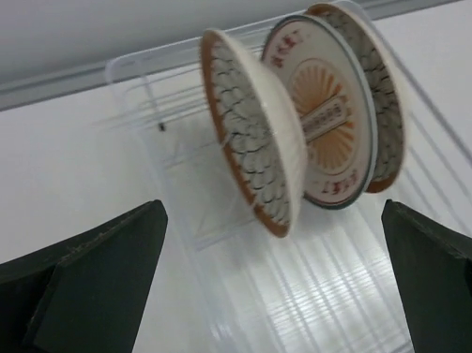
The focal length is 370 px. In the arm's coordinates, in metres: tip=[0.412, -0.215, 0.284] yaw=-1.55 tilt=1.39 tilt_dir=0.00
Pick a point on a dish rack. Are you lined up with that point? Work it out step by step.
Dish rack: pixel (302, 312)
Spot straight below the gripper: (251, 312)
Offset right in the image ≈ 0.055 m
Offset up in the image ≈ 0.001 m
Image right, in the arm's axes = (cos(yaw), sin(yaw)) = (cos(-1.55), sin(-1.55)) = (0.021, -1.000)
Image up, in the arm's axes = (-sin(yaw), cos(yaw)) = (1.000, 0.021)
Move = offset right * image right + offset up * image up = 0.055 * (0.021, -1.000) + 0.001 * (1.000, 0.021) = (0.002, -0.055) m
Goal = tip + move = (0.412, -0.215) + (0.002, -0.055) = (0.414, -0.270) m
Length of the move = sqrt(0.002^2 + (-0.055)^2) = 0.055 m
Lined up (within 0.02 m)? 0.055 >= 0.02, so no
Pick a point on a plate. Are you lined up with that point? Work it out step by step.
Plate: pixel (309, 56)
Spot straight below the gripper: (251, 312)
Offset right in the image ≈ 0.042 m
Offset up in the image ≈ 0.213 m
Image right, in the arm's axes = (cos(yaw), sin(yaw)) = (cos(-1.55), sin(-1.55)) = (0.021, -1.000)
Image up, in the arm's axes = (-sin(yaw), cos(yaw)) = (1.000, 0.021)
Move = offset right * image right + offset up * image up = 0.042 * (0.021, -1.000) + 0.213 * (1.000, 0.021) = (0.214, -0.038) m
Goal = tip + move = (0.412, -0.215) + (0.214, -0.038) = (0.626, -0.253) m
Length of the move = sqrt(0.214^2 + (-0.038)^2) = 0.217 m
Lined up (within 0.02 m)? 0.217 >= 0.02, so no
